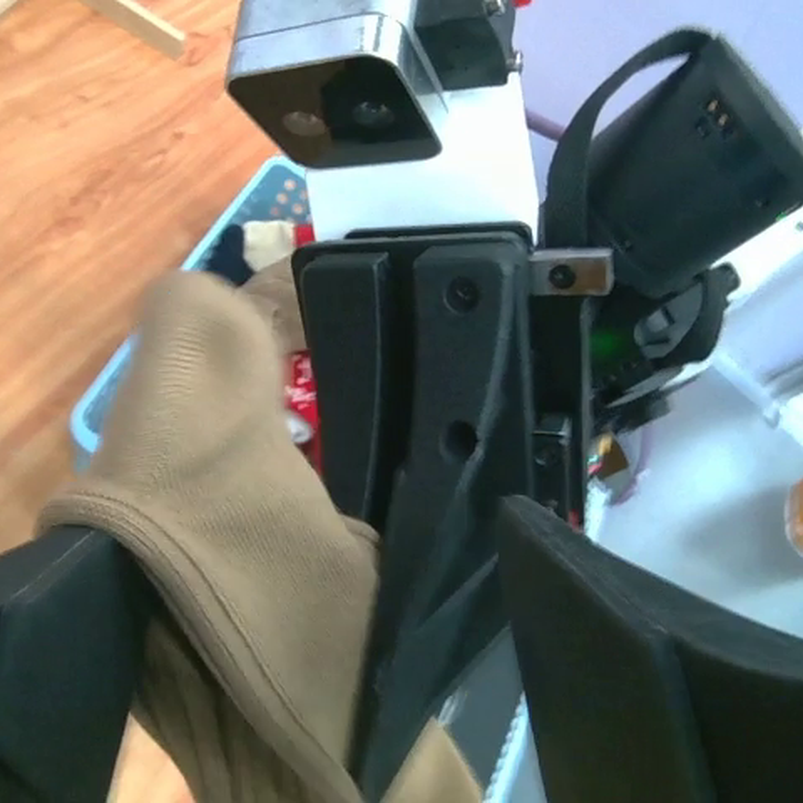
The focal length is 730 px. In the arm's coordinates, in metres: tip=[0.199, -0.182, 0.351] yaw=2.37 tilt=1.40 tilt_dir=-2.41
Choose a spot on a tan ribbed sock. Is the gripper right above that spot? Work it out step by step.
Tan ribbed sock: at (196, 485)
Going straight down, the gripper lands at: (321, 503)
Error right in the picture ≈ -0.029 m
Error up in the picture ≈ -0.006 m (measured in the arm's xy plane; from this camera angle, the point appears above the landing spot)
Picture right, in the arm's axes = (cos(yaw), sin(yaw)) = (cos(2.37), sin(2.37)) = (-0.717, 0.697)
Picture up, in the arm's axes = (-sin(yaw), cos(yaw)) = (-0.697, -0.717)
Move = error right * picture right + error up * picture up = -0.029 * (-0.717, 0.697) + (-0.006) * (-0.697, -0.717) = (0.025, -0.016) m
Goal = tip + move = (0.199, -0.182) + (0.025, -0.016) = (0.224, -0.198) m
Length of the move = sqrt(0.025^2 + (-0.016)^2) = 0.030 m
Lined up (within 0.02 m)? 0.030 >= 0.02, so no
